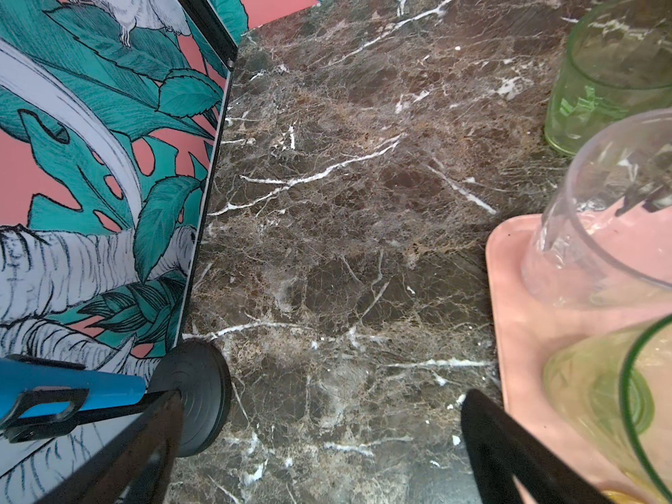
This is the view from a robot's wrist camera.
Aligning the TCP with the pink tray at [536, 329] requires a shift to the right.
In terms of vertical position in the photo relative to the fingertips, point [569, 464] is further down.
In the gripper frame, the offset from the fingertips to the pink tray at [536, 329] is 18.5 cm right, 8.0 cm down and 11.8 cm forward.
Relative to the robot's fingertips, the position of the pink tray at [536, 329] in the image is higher.
